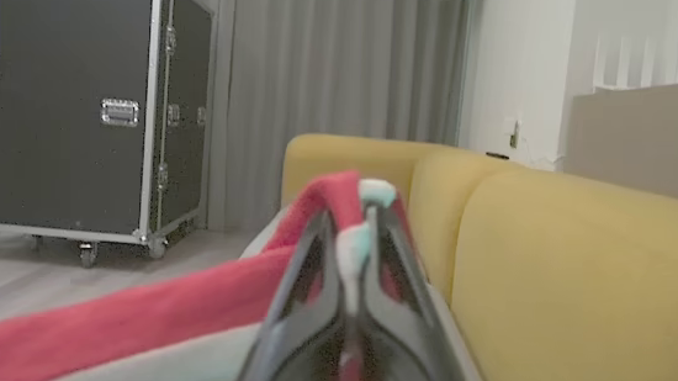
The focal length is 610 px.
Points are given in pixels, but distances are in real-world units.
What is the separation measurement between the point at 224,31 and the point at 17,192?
155.7cm

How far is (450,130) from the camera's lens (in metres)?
3.66

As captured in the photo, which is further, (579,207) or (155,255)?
(155,255)

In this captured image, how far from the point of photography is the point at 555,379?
2.548 ft

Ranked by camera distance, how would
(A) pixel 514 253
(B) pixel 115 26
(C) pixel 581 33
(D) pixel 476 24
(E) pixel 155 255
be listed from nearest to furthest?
(A) pixel 514 253 → (C) pixel 581 33 → (B) pixel 115 26 → (E) pixel 155 255 → (D) pixel 476 24

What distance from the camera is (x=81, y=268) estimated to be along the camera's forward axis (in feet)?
8.59

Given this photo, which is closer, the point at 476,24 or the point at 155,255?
the point at 155,255

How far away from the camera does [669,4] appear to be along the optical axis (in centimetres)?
171.0

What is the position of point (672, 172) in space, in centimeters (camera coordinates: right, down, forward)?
(64.9, -3.6, 116.8)

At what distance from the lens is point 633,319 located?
0.62 meters

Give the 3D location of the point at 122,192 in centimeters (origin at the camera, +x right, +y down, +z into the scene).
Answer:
(-91.8, 1.0, 259.8)

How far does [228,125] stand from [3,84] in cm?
135.8

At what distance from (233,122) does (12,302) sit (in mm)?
1795

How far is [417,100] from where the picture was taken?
3.64 m

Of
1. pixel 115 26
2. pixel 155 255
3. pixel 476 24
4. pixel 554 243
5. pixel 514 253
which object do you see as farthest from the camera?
pixel 476 24

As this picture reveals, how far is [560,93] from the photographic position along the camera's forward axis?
1.81m

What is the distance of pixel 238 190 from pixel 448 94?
1.39 m

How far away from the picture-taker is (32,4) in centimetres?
250.2

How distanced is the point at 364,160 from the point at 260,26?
1.32m

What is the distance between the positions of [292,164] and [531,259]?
1977 millimetres

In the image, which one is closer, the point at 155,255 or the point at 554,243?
the point at 554,243

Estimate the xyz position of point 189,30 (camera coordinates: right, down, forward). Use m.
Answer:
(-0.724, -0.777, 2.943)

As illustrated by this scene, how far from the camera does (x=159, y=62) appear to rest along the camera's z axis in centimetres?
258.0
